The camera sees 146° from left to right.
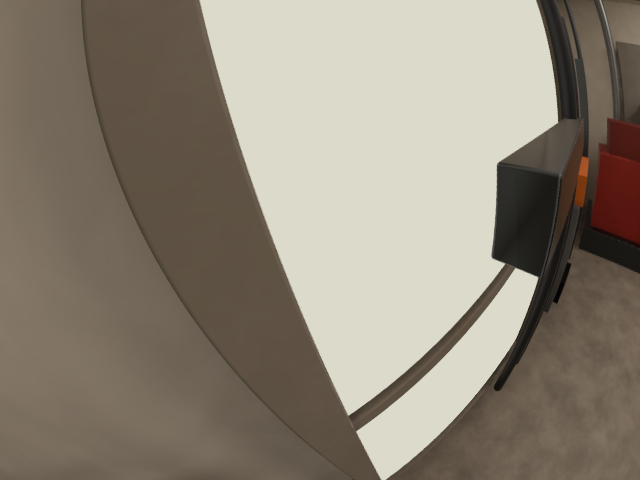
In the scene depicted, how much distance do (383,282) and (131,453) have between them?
75.9cm

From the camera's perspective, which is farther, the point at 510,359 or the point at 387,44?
the point at 510,359

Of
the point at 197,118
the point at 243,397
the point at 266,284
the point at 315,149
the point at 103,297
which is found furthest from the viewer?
the point at 243,397

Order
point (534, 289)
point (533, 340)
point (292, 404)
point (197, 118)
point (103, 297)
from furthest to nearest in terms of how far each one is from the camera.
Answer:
point (533, 340)
point (534, 289)
point (103, 297)
point (292, 404)
point (197, 118)

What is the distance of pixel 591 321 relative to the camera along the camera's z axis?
55.13 inches

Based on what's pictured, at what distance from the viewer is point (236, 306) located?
0.567 feet

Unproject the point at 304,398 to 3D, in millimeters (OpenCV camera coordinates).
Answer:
(-18, 180, 247)

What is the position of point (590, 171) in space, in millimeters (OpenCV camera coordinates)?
(5060, -1281, 2589)

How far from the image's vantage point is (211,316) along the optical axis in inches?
6.48

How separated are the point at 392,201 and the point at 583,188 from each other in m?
2.10

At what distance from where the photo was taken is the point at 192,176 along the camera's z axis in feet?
0.44

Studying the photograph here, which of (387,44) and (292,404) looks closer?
(387,44)

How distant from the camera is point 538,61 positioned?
0.49 meters

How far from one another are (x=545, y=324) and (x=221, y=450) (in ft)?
9.28

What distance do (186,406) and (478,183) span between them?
2.356ft

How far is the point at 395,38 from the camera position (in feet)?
0.67

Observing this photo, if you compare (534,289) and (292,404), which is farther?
(534,289)

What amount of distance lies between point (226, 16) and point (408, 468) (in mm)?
1987

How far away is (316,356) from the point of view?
0.23m

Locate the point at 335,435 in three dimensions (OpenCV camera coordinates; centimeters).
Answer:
(2.5, 31.8, 32.2)

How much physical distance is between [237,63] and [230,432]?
0.73 meters

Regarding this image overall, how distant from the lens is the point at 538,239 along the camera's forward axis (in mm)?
206

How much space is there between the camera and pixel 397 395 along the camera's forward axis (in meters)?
0.41
